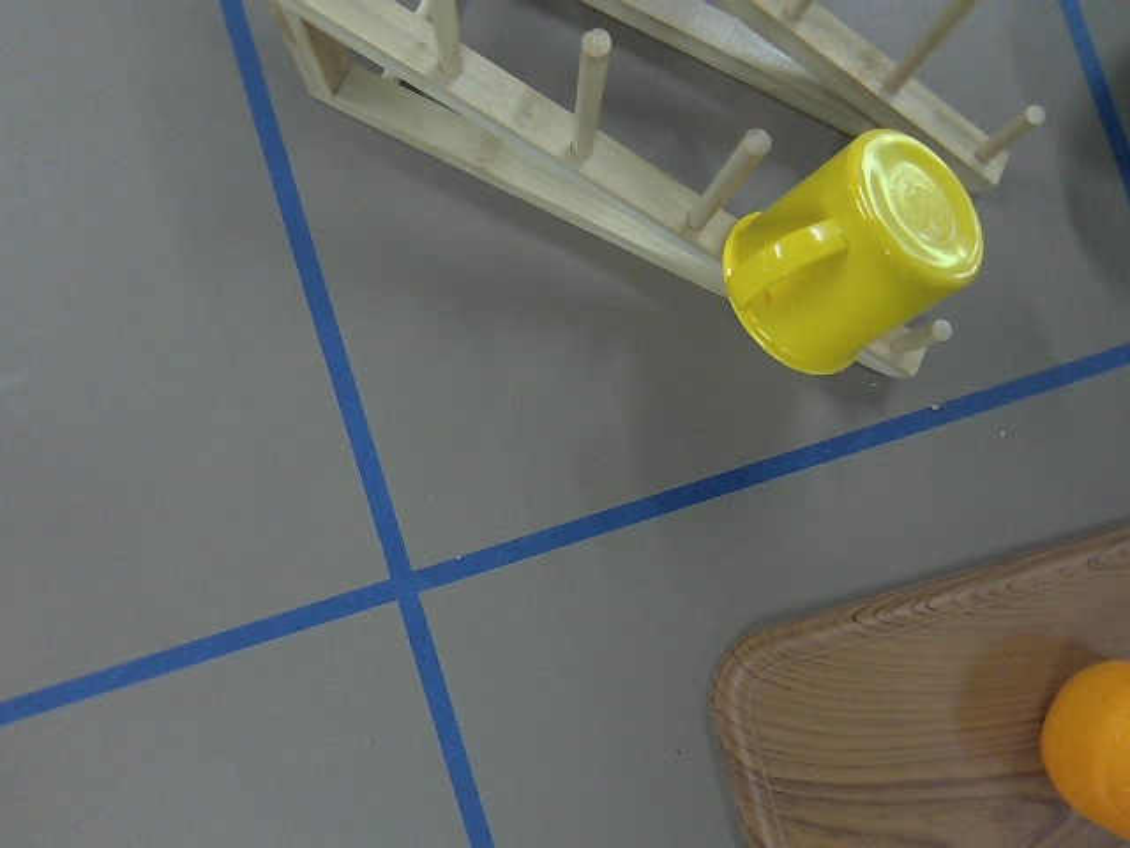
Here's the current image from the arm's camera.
1. would the yellow cup near 873,239 be more than 16cm across
no
2. how far is the orange near 1084,741 from the yellow cup near 873,239 in real life
22.9cm
3. What is the real-world size of the yellow cup near 873,239 at its longest?
9.3cm
4. Who is nearer to the camera, the yellow cup near 873,239 or the orange near 1084,741?
the yellow cup
